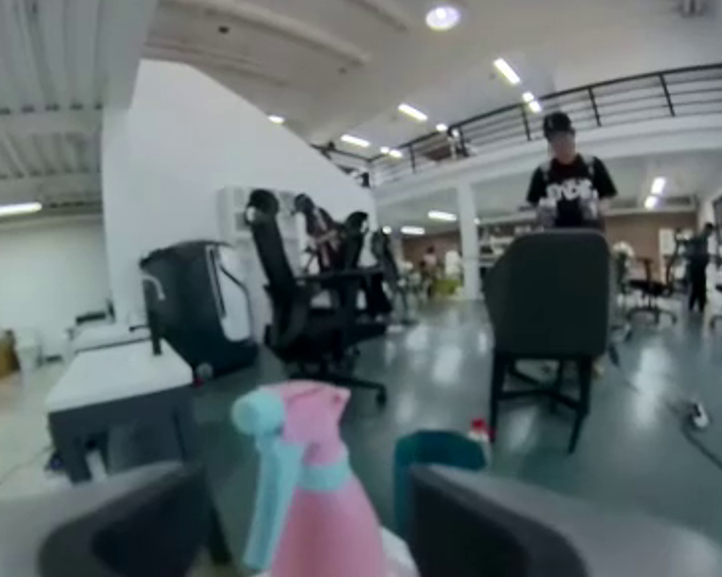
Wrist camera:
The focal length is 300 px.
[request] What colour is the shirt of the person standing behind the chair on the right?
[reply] The shirt is black with a white design on the front.
[request] How far away from the viewer does the office chair at pixel [556, 312] sit? Give it in metres.
[reply] The depth is 0.90 meters.
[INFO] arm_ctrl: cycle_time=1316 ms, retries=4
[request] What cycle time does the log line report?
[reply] 1316 ms
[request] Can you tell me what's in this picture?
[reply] A gripper's two dark fingers are at the bottom with a spray bottle between them, in a large indoor workspace with chairs, a white-topped table, several people and a railed upper level.
[request] What is the distance between the camera and the point at [66, 151]? Give it in metres.
[reply] Depth: 2.37 meters.
[request] Does the point at [189, 167] appear deeper in the image than the point at [100, 304]?
[reply] no
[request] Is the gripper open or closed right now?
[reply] The gripper is open, with a wide gap between its two fingers.
[request] What depth would a depth sensor at the camera report for the point at [28, 389]? Give it in metres.
[reply] About 2.13 meters.
